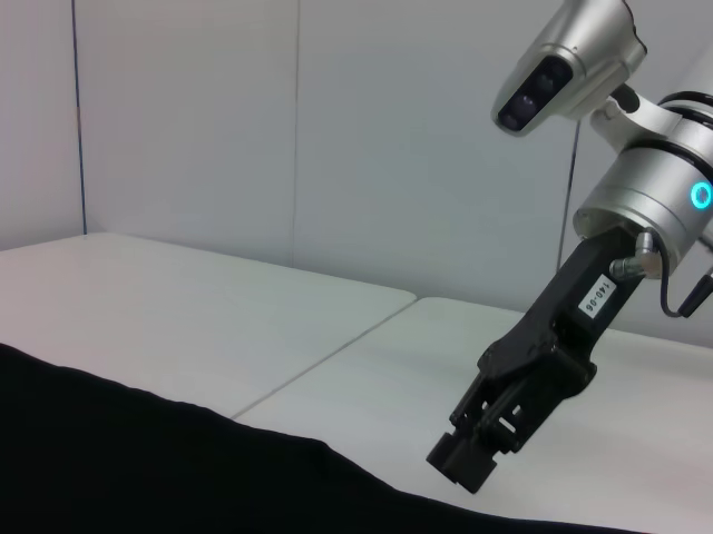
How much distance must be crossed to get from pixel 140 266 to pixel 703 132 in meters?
0.738

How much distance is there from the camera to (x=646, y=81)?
0.754 meters

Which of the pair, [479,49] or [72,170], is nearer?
[479,49]

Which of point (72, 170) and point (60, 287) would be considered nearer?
point (60, 287)

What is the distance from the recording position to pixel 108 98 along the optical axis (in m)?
1.064

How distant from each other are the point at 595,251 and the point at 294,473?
24.3 centimetres

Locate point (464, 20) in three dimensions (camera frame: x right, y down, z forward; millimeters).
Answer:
(138, -301, 821)

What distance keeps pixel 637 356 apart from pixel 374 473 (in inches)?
15.09

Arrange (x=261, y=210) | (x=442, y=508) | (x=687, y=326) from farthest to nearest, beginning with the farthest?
(x=261, y=210) → (x=687, y=326) → (x=442, y=508)

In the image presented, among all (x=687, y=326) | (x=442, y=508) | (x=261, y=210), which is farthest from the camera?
(x=261, y=210)

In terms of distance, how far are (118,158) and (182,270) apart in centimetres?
27.0

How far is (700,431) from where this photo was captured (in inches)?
22.38

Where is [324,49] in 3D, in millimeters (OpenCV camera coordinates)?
(-32, -294, 903)

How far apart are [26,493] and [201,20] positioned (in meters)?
0.730

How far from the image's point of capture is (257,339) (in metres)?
0.711

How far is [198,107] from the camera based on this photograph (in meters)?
1.005

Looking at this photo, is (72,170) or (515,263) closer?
(515,263)

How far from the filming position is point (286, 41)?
0.924m

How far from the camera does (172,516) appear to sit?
0.418 m

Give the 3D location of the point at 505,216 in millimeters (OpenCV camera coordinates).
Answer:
(196, -69, 855)

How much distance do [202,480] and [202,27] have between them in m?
0.717

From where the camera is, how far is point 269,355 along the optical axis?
0.673 meters

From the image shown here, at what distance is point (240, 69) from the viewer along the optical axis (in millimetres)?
963
